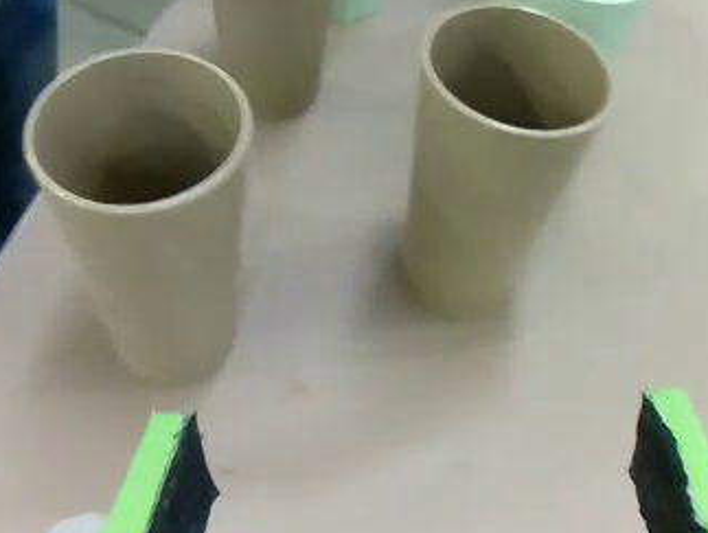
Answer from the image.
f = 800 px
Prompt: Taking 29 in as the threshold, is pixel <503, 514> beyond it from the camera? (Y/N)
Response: N

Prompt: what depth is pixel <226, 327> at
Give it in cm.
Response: 39.1 cm

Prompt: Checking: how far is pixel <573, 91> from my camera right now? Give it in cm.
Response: 36.1 cm

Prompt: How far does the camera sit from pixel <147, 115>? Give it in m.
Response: 0.333 m

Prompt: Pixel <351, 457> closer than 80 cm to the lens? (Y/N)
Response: Y

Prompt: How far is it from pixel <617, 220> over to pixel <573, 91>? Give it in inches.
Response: 6.5 in

